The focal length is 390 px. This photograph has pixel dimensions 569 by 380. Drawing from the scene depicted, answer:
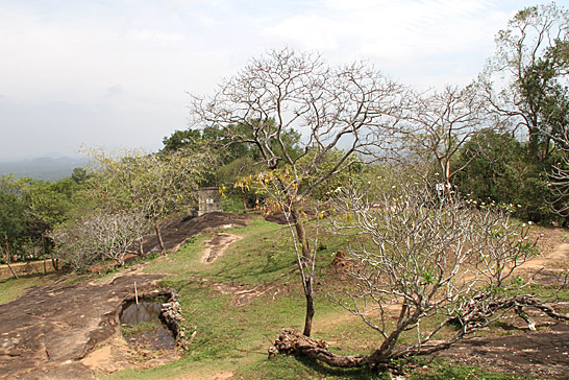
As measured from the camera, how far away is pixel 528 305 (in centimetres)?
759

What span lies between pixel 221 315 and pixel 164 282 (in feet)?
14.2

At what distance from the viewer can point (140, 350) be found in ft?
34.0

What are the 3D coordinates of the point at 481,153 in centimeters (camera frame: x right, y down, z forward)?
(1047, -190, 2063)

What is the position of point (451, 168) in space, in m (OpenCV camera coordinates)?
(10.07, -1.28, 23.40)

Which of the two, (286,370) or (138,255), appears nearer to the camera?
(286,370)

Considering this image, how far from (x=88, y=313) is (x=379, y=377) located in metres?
9.38

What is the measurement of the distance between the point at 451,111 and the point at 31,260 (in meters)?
27.4

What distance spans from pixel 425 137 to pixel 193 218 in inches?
660

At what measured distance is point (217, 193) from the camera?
29.8 meters

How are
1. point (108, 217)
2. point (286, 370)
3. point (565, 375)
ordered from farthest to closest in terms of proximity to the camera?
point (108, 217) > point (286, 370) > point (565, 375)

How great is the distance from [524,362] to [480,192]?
15.9 metres

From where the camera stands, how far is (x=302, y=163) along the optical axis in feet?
68.3

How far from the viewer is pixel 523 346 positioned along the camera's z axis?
6.82 m

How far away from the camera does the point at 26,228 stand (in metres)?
24.2

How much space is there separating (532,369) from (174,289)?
37.9ft

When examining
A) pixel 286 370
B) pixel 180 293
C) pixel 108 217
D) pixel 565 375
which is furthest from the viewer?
pixel 108 217

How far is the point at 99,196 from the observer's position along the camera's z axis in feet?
69.7

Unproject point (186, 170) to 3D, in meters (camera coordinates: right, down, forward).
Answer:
(-5.25, -1.02, 20.56)

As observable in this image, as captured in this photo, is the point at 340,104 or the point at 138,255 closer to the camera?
the point at 340,104

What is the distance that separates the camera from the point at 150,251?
71.9 feet

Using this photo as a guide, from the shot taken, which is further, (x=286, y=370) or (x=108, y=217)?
(x=108, y=217)

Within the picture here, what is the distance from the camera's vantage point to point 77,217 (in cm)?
2184
